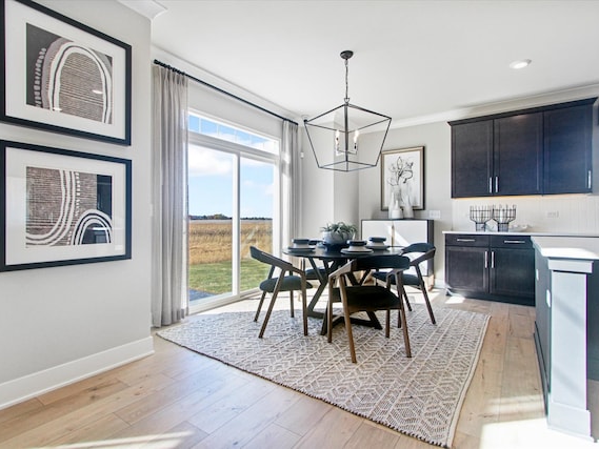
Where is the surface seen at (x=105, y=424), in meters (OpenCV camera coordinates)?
(-1.04, 1.07, 1.71)

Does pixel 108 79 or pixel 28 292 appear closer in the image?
pixel 28 292

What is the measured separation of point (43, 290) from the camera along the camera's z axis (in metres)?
2.03

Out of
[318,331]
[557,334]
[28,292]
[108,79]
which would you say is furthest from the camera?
[318,331]

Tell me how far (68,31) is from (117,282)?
175cm

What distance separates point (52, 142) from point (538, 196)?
17.2 ft

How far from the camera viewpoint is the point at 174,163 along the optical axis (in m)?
3.30

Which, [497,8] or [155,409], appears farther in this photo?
[497,8]

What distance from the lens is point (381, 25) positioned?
9.01ft

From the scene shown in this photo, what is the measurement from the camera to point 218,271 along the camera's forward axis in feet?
13.6

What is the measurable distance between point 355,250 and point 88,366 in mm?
2212

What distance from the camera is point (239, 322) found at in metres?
3.36

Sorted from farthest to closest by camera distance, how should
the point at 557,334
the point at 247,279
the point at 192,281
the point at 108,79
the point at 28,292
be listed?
the point at 247,279 > the point at 192,281 > the point at 108,79 > the point at 28,292 > the point at 557,334

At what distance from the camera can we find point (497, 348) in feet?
8.90

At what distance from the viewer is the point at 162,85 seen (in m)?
3.20

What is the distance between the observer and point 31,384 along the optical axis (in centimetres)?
196

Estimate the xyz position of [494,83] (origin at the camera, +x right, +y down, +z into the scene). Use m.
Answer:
(2.37, -1.72, 3.89)

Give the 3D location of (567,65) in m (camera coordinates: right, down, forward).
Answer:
(2.87, -1.70, 3.42)

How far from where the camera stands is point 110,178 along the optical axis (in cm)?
233

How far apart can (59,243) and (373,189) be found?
4.67 m

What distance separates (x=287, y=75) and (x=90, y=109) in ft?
7.28

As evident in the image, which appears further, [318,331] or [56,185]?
[318,331]

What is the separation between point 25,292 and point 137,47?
1.94 meters
